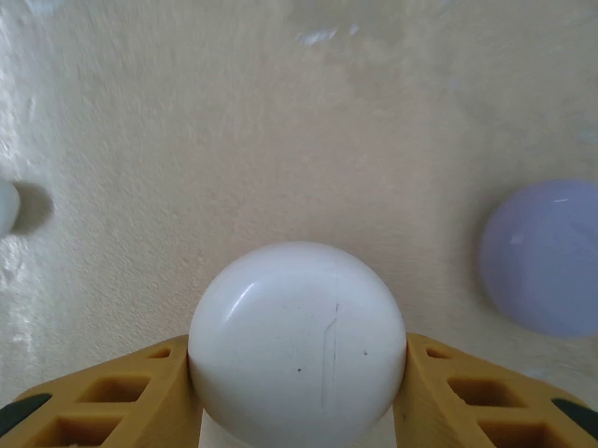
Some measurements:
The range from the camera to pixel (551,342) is 130 millimetres.
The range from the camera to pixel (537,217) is 107 millimetres.
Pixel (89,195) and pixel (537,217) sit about 132 millimetres from each other.
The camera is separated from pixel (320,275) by 78 millimetres.
